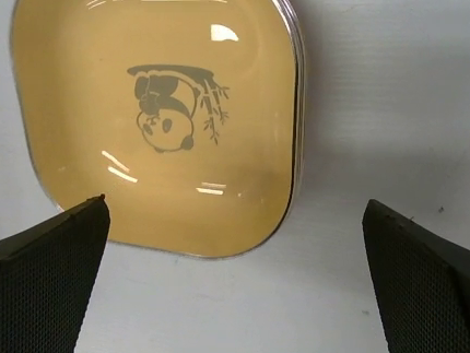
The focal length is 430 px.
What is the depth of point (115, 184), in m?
0.256
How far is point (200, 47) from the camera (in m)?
0.229
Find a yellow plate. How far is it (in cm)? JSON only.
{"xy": [159, 59], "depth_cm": 23.8}
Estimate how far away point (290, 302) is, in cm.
27.5
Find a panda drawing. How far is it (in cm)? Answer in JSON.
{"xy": [171, 92], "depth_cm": 24.4}
